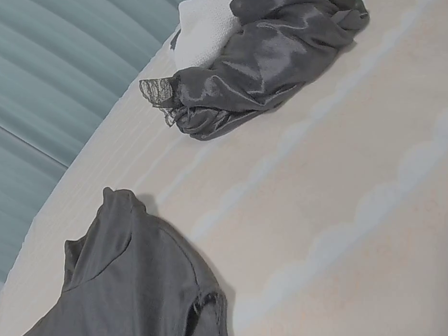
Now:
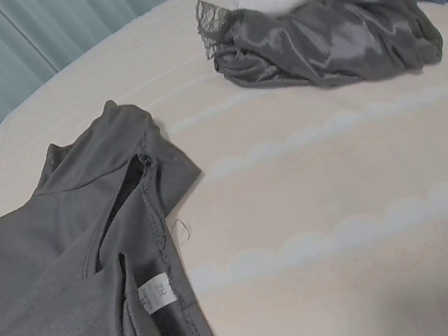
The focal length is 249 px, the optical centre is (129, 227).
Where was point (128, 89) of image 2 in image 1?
[120, 172]
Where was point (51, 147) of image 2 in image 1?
[67, 243]
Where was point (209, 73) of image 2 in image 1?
[178, 137]
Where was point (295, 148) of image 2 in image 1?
[258, 183]
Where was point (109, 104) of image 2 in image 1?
[106, 191]
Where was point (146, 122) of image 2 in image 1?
[130, 203]
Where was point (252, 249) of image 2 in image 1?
[237, 296]
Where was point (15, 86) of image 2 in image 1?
[34, 190]
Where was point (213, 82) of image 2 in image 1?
[182, 143]
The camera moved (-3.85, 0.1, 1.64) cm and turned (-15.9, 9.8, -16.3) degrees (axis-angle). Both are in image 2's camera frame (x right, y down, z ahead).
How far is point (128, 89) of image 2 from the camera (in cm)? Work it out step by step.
Same point in image 1: (120, 172)
Lens distortion: too large to triangulate
Estimated depth ≈ 36.5 cm
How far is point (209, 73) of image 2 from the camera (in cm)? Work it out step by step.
Same point in image 1: (178, 137)
Lens distortion: too large to triangulate
Estimated depth ≈ 25.4 cm
